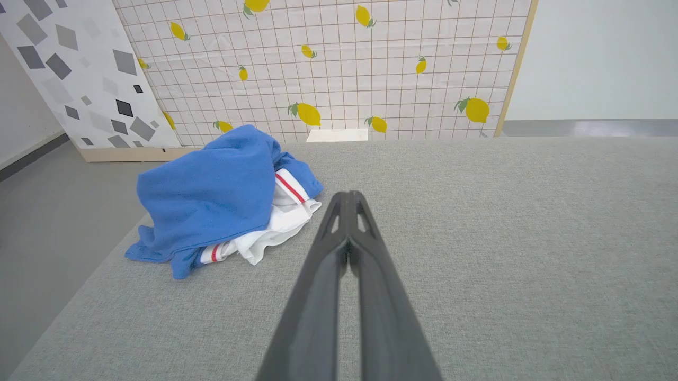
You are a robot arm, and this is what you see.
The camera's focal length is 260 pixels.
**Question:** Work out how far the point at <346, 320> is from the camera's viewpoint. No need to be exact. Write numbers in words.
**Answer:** Twenty-one centimetres

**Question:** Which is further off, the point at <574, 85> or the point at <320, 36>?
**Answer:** The point at <574, 85>

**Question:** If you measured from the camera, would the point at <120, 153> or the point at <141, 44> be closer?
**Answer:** The point at <141, 44>

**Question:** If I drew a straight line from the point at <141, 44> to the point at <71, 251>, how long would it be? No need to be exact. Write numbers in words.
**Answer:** Seventy-two centimetres

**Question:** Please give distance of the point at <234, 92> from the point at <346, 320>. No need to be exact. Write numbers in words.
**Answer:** Ninety centimetres

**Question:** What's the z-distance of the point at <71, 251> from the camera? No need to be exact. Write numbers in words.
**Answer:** Eighty centimetres

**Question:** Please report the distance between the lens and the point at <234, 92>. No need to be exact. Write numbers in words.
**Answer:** Ninety-one centimetres

